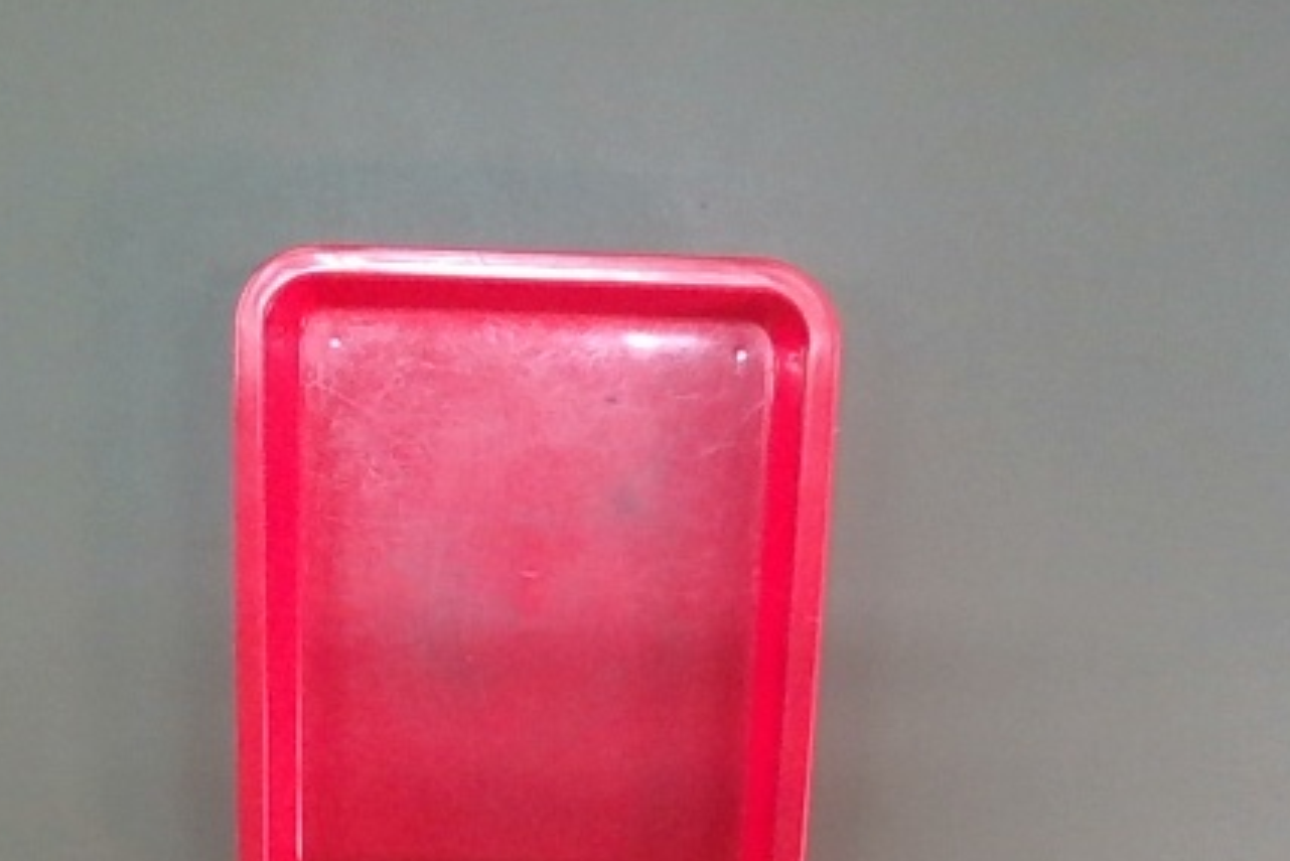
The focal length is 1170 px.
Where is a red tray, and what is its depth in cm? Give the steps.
Pixel: (536, 472)
Endpoints: (237, 604), (817, 622)
Size in the image = sqrt((817 - 237)**2 + (622 - 604)**2) = 580 px
Actual size ~ 26.3 cm
Depth = focal length * actual size / size in the image = 1170 * 26.3 / 580 = 53.1 cm
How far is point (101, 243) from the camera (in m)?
0.533
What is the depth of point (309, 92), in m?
0.521
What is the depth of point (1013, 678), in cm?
55.8
